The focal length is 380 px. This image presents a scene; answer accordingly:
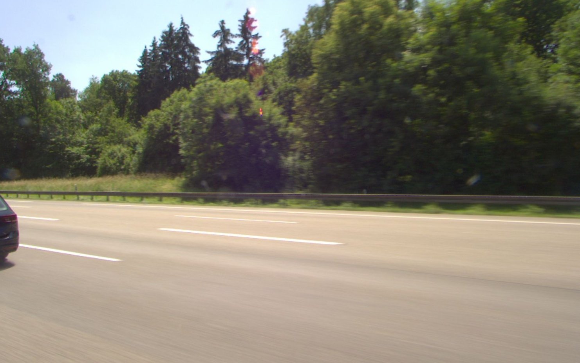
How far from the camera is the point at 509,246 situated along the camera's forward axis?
915 centimetres

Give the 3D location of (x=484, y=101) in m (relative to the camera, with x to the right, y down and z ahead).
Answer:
(10.12, -4.05, 20.86)

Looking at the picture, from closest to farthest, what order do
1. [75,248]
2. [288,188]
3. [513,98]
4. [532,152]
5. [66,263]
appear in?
[66,263], [75,248], [513,98], [532,152], [288,188]

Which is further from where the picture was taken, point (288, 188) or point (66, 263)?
point (288, 188)

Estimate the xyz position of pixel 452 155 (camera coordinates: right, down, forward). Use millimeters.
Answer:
(9733, -1475, 23828)

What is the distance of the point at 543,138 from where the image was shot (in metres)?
20.5

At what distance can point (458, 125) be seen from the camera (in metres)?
25.0

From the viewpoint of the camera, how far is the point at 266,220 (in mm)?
14488

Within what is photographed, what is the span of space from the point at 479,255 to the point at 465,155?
16.5 m

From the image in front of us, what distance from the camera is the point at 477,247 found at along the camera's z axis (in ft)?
29.2

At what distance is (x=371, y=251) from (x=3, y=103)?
2533 inches

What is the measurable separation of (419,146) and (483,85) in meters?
4.45

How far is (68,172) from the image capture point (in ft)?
175

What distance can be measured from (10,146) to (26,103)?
7.21 metres

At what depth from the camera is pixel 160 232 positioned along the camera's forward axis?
11152 millimetres

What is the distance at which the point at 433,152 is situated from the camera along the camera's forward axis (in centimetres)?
2288

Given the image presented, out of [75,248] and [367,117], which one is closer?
[75,248]

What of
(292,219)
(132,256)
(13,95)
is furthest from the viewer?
(13,95)

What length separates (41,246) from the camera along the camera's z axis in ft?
19.2

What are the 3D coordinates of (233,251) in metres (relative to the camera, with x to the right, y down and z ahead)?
(-1.21, 1.44, 8.17)

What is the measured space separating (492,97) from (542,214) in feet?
24.6

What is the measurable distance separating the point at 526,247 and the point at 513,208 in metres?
11.6
